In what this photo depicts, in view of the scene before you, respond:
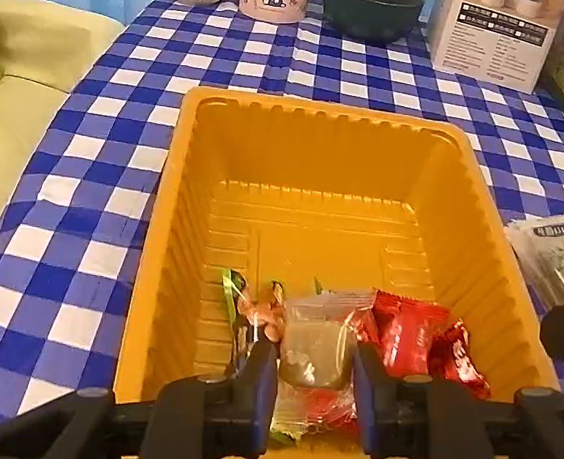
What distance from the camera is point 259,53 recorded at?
0.568 meters

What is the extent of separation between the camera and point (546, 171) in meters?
0.489

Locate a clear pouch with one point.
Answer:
[314,356]

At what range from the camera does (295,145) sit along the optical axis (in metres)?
0.400

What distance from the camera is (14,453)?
0.076 metres

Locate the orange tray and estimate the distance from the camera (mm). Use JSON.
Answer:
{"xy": [318, 110], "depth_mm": 388}

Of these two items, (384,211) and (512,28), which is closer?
(384,211)

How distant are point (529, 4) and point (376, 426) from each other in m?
0.593

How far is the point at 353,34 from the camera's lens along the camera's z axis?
2.079 feet

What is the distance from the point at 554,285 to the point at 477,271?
0.489 feet

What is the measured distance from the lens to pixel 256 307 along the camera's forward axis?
0.999ft

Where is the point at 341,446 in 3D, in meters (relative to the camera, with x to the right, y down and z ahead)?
(0.029, 0.112, 0.266)

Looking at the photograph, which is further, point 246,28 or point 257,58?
point 246,28

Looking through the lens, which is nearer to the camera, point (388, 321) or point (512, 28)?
point (388, 321)

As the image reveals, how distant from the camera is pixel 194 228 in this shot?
0.340 meters

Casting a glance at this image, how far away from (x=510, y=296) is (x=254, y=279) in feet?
0.524

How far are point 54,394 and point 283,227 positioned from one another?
19.5cm

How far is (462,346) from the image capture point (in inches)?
11.95

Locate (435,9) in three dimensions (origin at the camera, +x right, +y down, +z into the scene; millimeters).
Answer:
(193, -281, 637)
